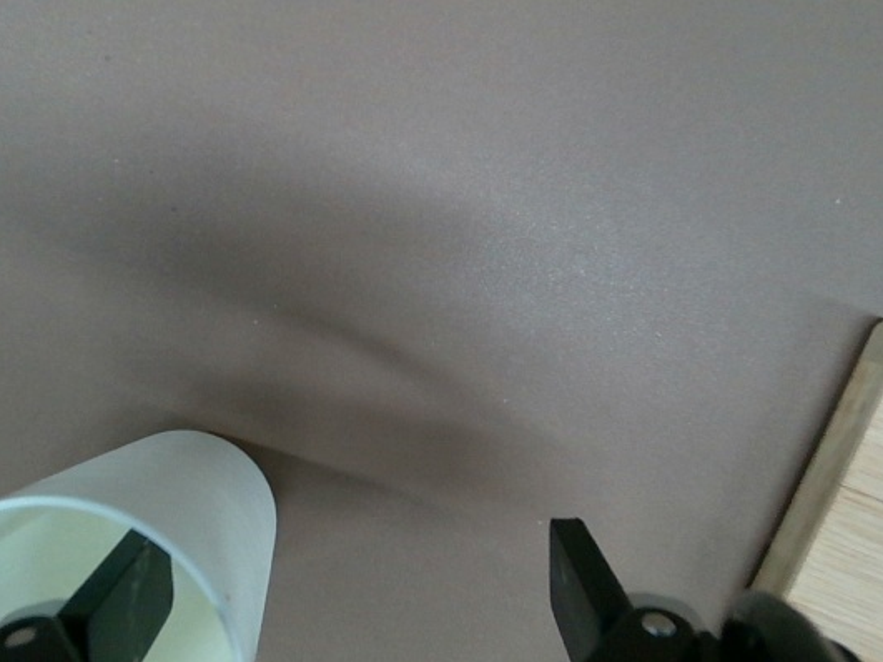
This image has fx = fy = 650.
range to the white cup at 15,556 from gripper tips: 8.7 centimeters
